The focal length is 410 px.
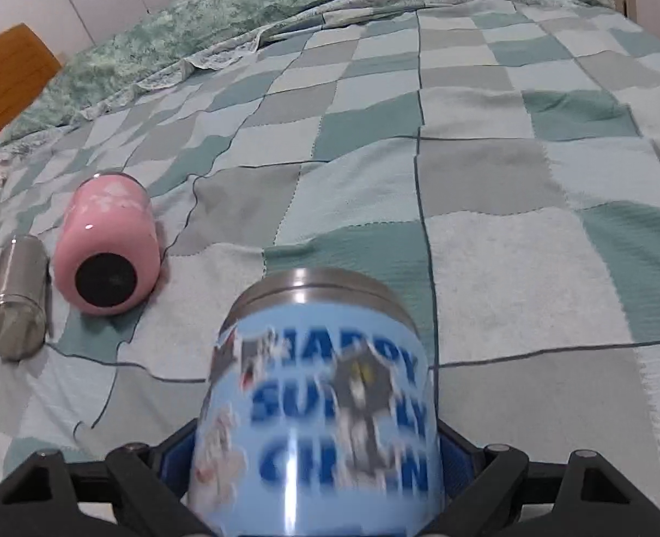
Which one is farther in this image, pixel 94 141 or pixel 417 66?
pixel 94 141

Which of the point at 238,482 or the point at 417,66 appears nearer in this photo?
the point at 238,482

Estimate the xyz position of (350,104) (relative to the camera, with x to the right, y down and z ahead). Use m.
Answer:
(0.022, -0.177, 0.411)

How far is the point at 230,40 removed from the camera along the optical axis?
78.0cm

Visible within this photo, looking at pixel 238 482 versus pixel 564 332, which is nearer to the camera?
pixel 238 482

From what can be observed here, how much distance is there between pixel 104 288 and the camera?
253mm

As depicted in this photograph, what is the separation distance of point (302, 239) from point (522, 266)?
0.452ft

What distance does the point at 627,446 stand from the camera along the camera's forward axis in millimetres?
121

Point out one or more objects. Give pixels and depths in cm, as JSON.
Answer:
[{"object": "checked bedspread", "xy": [507, 182], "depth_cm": 25.5}, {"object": "blue cartoon-printed steel cup", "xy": [322, 417], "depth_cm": 8.1}]

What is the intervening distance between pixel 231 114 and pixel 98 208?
0.283 m

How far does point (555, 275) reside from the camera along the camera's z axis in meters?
0.192

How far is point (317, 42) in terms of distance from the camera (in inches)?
25.39

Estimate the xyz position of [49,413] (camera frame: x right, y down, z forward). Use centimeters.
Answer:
(-19.5, 9.3, 21.8)

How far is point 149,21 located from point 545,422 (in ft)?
4.232

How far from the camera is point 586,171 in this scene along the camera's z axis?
9.53 inches

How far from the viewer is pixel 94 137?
732mm

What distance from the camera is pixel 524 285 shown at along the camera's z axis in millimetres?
194

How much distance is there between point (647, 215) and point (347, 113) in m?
0.293
